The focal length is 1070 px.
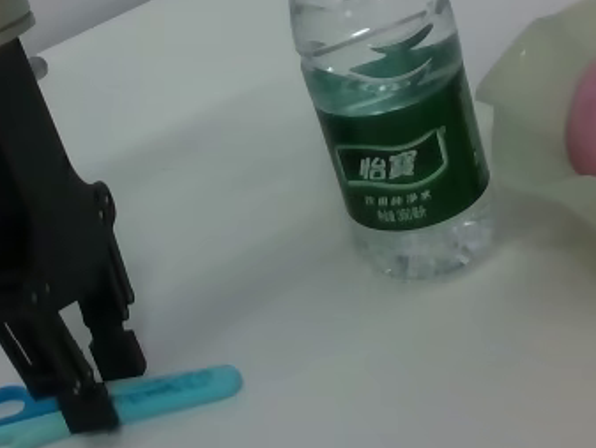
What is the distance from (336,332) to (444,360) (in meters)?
0.049

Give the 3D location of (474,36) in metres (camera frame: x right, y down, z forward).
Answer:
(0.099, -0.106, 0.609)

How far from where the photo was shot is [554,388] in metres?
0.372

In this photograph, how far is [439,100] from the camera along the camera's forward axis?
390mm

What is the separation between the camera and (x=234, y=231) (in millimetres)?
511

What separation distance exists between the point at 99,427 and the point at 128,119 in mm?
281

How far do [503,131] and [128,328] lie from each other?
181mm

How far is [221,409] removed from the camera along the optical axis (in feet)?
1.344

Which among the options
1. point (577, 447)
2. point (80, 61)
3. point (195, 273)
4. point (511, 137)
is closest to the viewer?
point (577, 447)

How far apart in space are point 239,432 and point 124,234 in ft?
0.569

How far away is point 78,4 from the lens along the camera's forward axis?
2.695 ft

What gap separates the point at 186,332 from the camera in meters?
0.456

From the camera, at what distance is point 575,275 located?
1.366ft

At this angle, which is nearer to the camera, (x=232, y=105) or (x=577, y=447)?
(x=577, y=447)

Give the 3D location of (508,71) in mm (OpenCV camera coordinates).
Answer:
(87, -63, 448)

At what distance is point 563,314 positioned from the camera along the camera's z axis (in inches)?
15.77

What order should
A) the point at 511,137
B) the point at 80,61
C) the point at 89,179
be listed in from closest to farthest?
the point at 511,137 < the point at 89,179 < the point at 80,61

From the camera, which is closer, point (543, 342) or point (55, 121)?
point (543, 342)

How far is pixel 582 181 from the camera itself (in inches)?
14.95

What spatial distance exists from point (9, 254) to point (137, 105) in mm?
312

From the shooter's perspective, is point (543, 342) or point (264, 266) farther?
point (264, 266)

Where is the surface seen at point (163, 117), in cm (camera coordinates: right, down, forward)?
(-8.1, -6.4, 64.0)

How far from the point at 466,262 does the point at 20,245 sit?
0.176m
